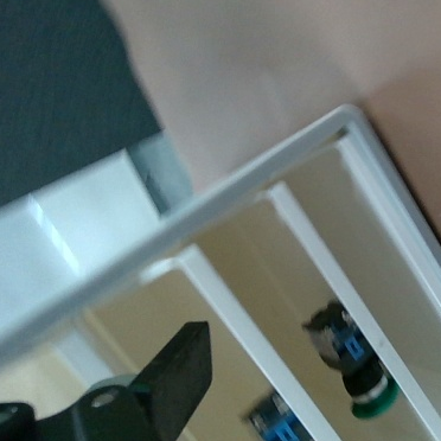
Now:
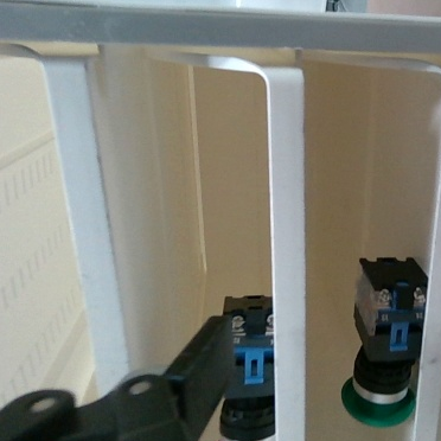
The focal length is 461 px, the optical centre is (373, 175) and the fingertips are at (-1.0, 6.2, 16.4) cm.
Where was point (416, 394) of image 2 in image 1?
[390, 372]
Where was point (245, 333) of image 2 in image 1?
[267, 421]
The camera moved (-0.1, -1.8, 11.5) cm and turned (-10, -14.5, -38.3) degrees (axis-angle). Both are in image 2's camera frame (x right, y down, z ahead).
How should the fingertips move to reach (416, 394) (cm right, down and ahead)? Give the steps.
In image 1: (390, 372)
Lens distortion: small
With the camera's turn undone = (390, 372) rotated by (10, 14.5, 38.3) degrees = (401, 296)
Shift in y = 296 - 394 = -98 px
Pixels from centre = 296 - 175 = 121 px
Depth = (focal length * move down - pixels from centre * move ahead) / shift = (461 * (-1.8) - 121 * 11.5) / (-98) = (-829.8 - 1391.5) / (-98) = -2221.3 / (-98) = 22.7 cm
Right of the camera = (x - centre x) * depth / focal length = (416 - 373) * 22.7 / 461 = 2.1 cm
Down from the camera = (y - centre y) * depth / focal length = (394 - 175) * 22.7 / 461 = 10.8 cm
Offset = (right, down, depth) - fingertips = (2.1, 10.8, 22.7) - (-1.0, 6.2, 16.4) = (3.1, 4.6, 6.3) cm
Between the fingers? no
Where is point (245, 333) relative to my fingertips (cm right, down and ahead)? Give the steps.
In image 1: (267, 421)
Lens distortion: small
With the camera's turn undone = (267, 421) rotated by (10, 14.5, 38.3) degrees = (290, 252)
Shift in y = 252 - 333 = -81 px
Pixels from centre = 252 - 175 = 77 px
Depth = (focal length * move down - pixels from centre * move ahead) / shift = (461 * (-1.8) - 77 * 11.5) / (-81) = (-829.8 - 885.5) / (-81) = -1715.3 / (-81) = 21.2 cm
Right of the camera = (x - centre x) * depth / focal length = (245 - 373) * 21.2 / 461 = -5.9 cm
Down from the camera = (y - centre y) * depth / focal length = (333 - 175) * 21.2 / 461 = 7.3 cm
Offset = (right, down, depth) - fingertips = (-5.9, 7.3, 21.2) - (-1.0, 6.2, 16.4) = (-4.9, 1.1, 4.8) cm
Between the fingers? no
